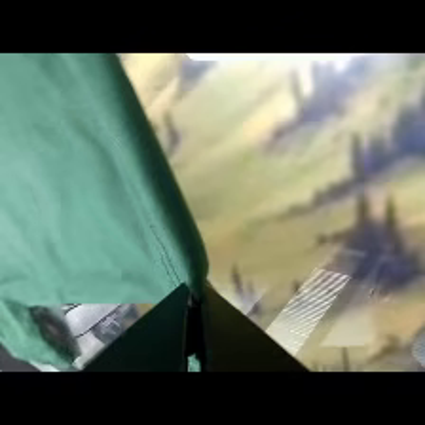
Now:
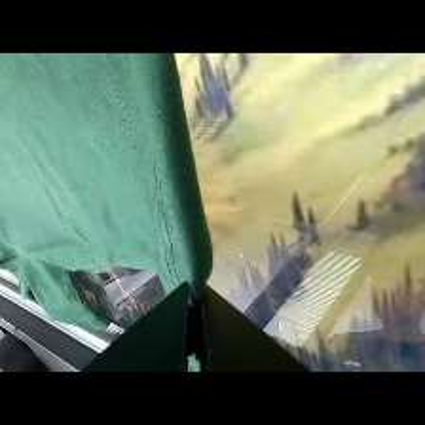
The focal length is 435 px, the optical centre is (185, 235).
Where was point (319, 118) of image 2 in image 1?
[267, 192]
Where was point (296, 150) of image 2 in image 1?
[247, 220]
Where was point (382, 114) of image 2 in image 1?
[328, 196]
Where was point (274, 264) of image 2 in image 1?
hidden
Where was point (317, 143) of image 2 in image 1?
[266, 215]
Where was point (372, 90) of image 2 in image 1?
[317, 172]
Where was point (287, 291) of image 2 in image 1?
hidden
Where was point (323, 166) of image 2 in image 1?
[273, 238]
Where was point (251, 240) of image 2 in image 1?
hidden
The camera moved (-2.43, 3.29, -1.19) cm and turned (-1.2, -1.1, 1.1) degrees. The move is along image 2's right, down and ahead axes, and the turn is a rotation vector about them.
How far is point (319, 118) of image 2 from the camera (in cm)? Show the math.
In image 1: (267, 192)
Lens distortion: small
Corrected for the turn = (267, 192) rotated by (1.2, 1.1, -1.1) degrees = (275, 181)
Shift in y = 181 - 118 = 63 px
Pixels from centre = 181 - 235 = -54 px
Depth = (focal length * move down - pixels from centre * move ahead) / shift = (435 * 3.29 - (-54) * (-1.19)) / 63 = (1431.15 - 64.26) / 63 = 1366.89 / 63 = 21.7 cm
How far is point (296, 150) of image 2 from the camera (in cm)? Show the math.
In image 1: (247, 220)
Lens distortion: small
Corrected for the turn = (247, 220) rotated by (1.2, 1.1, -1.1) degrees = (255, 210)
Shift in y = 210 - 150 = 60 px
Pixels from centre = 210 - 235 = -25 px
Depth = (focal length * move down - pixels from centre * move ahead) / shift = (435 * 3.29 - (-25) * (-1.19)) / 60 = (1431.15 - 29.75) / 60 = 1401.4 / 60 = 23.4 cm
